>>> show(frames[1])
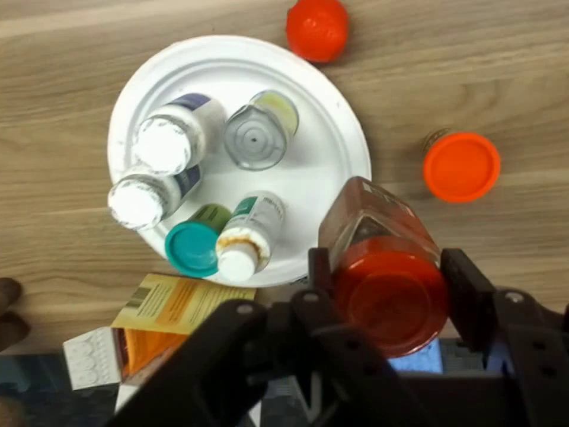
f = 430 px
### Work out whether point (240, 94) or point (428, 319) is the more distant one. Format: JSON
{"value": "point (240, 94)"}

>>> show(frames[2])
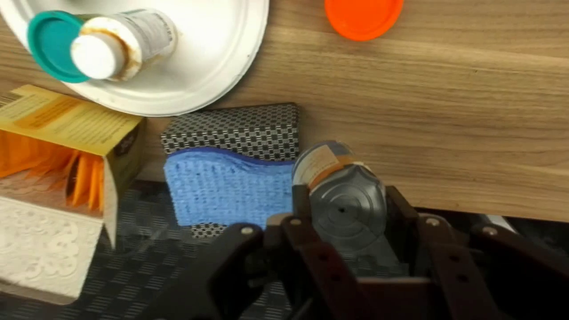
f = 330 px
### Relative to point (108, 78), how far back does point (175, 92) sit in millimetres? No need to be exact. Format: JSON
{"value_mm": 87}

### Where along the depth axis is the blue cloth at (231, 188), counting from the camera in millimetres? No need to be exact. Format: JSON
{"value_mm": 262}

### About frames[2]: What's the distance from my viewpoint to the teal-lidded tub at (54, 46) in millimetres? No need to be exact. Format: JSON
{"value_mm": 242}

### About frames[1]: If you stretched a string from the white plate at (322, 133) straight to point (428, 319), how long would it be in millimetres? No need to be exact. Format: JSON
{"value_mm": 222}

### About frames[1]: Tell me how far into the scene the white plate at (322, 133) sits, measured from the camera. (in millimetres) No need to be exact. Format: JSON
{"value_mm": 351}

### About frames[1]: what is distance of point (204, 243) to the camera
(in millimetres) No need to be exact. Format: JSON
{"value_mm": 353}

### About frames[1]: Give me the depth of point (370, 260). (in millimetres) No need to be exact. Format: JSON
{"value_mm": 152}

